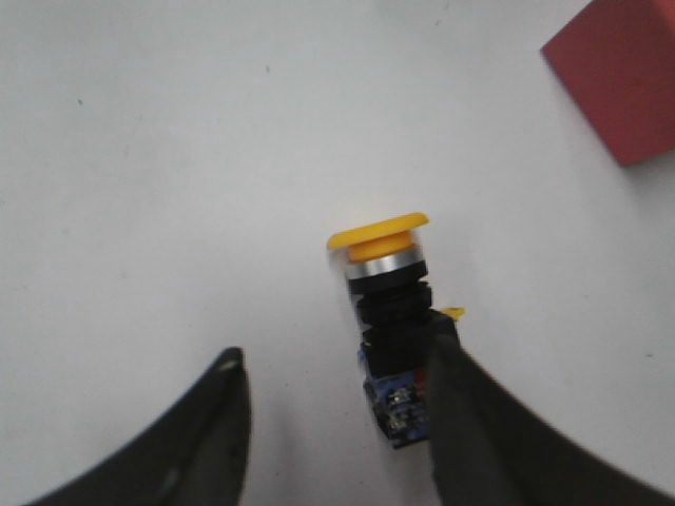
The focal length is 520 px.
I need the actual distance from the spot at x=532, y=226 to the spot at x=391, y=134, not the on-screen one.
Roughly 7 cm in a straight line.
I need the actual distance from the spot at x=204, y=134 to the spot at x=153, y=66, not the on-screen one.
Roughly 3 cm in a straight line.
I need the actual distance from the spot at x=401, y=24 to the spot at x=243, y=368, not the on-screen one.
Roughly 16 cm in a straight line.
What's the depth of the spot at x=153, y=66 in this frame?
I'd say 20 cm.
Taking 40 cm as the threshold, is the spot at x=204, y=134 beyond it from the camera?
nope
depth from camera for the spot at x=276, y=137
Depth: 21 cm.
